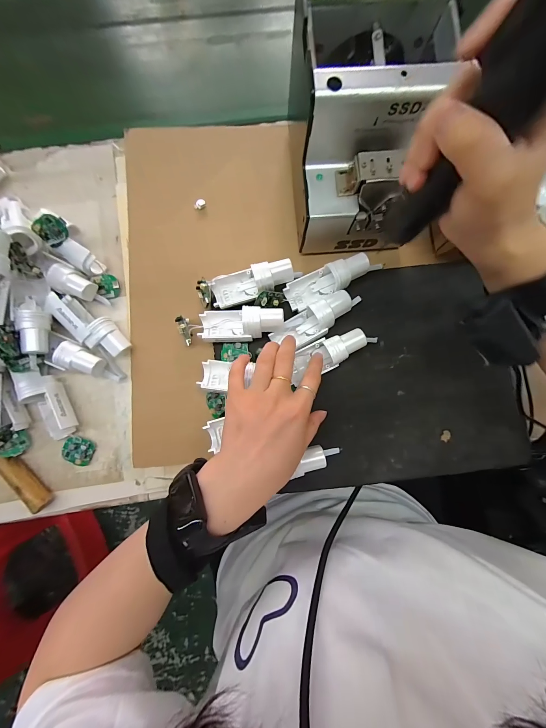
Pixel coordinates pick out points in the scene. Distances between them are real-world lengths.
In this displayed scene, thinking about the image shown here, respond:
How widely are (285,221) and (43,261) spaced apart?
0.992 feet

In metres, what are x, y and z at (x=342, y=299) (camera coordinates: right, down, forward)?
(0.074, -0.067, 0.300)

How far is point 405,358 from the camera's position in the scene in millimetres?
331

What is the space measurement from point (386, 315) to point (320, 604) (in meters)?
0.280

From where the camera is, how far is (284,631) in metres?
0.202

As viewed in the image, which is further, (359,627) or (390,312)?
(390,312)

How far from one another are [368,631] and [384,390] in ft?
0.687

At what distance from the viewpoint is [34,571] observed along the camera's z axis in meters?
1.071

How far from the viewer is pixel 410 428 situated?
32.4cm

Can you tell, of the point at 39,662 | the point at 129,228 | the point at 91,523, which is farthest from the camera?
the point at 91,523

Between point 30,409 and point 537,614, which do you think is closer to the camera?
point 537,614

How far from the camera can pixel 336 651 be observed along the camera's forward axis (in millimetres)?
185

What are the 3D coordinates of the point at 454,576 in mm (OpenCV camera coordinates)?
(131, 153, 208)

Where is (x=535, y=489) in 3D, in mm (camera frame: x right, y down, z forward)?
(466, 223, 507)

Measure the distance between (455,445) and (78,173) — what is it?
0.564 metres

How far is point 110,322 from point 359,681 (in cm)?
36.7

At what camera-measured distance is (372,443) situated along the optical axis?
0.323 metres

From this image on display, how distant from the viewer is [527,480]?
1.708 ft

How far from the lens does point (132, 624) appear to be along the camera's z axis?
233 millimetres

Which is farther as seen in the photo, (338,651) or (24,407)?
(24,407)

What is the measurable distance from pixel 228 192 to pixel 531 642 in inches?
18.32

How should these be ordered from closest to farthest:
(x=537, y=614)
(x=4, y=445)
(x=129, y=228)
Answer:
(x=537, y=614)
(x=4, y=445)
(x=129, y=228)

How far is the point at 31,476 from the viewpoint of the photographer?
32.1 cm
